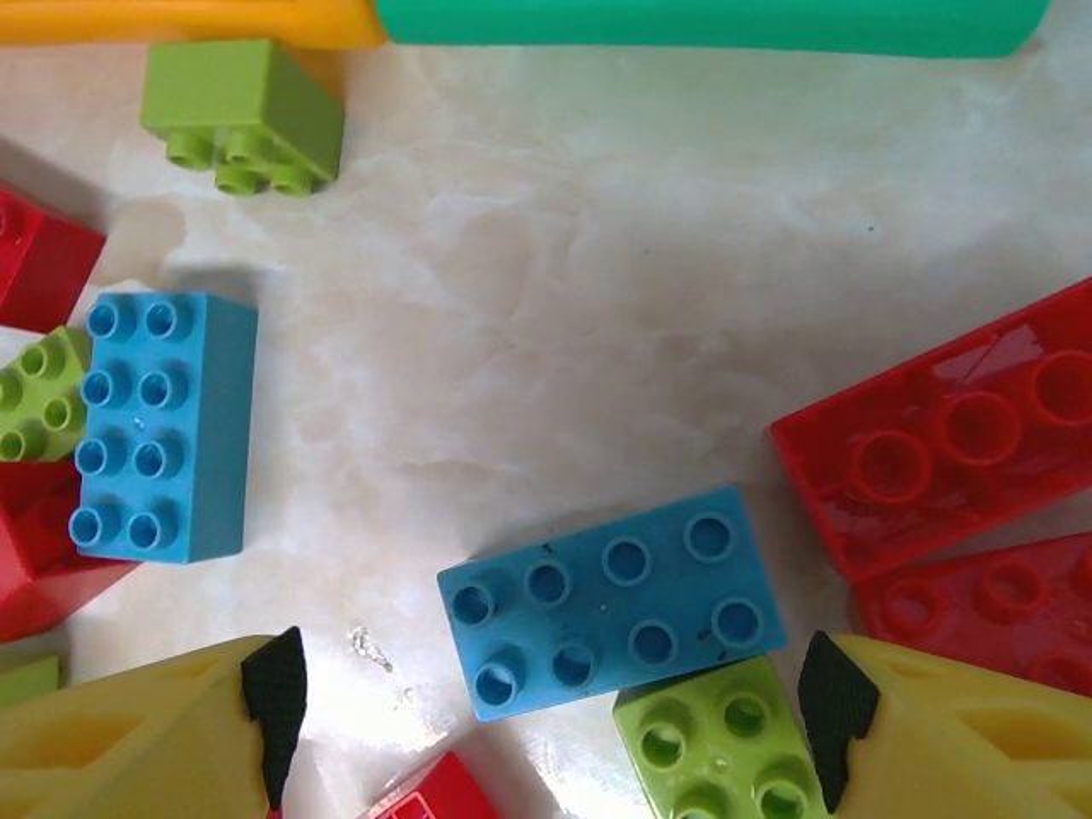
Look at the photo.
[request] To pick up the lime brick seen at <232, 106>, how wide is it across?
[reply] 45 mm
[request] How big is the blue lego seen at <168, 383> along its longest side?
[reply] 62 mm
[request] What length does the small blue brick seen at <654, 596> have?
[reply] 63 mm
[request] I need the width of the small blue brick seen at <654, 596>.
[reply] 31 mm
